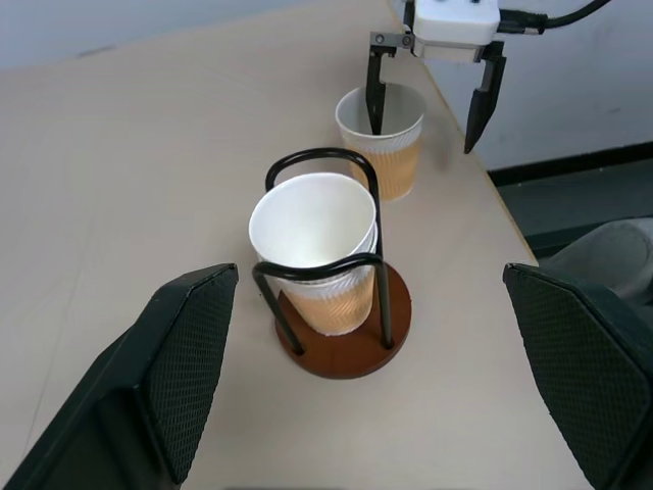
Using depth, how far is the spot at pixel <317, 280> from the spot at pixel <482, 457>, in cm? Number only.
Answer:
14.7
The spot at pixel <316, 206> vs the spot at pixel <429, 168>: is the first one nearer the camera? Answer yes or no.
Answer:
yes
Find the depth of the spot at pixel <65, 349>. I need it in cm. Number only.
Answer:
32.3
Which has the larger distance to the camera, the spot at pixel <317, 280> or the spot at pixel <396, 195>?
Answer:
spot at pixel <396, 195>
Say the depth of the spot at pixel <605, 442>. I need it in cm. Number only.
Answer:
6.7
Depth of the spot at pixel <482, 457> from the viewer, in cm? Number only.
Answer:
23.5
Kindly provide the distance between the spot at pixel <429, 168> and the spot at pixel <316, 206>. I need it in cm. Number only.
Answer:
16.1
